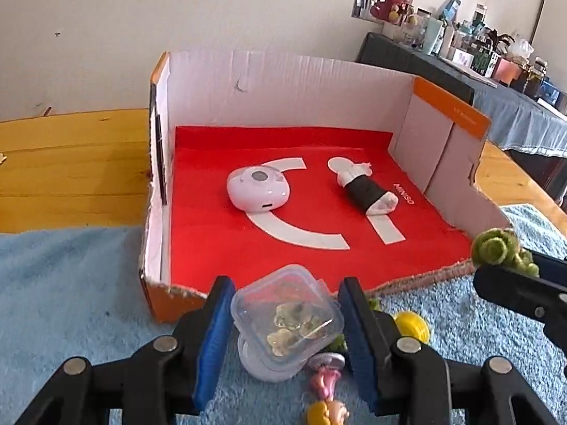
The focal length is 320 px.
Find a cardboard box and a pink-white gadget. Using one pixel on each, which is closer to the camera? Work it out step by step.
Cardboard box: at (439, 136), depth ≈ 30.5 cm
Pink-white gadget: at (255, 188), depth ≈ 25.6 cm
Comparison: 25.6 < 30.5
Closer to the camera: pink-white gadget
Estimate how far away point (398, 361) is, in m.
0.07
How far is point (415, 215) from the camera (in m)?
0.29
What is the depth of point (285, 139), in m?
0.34
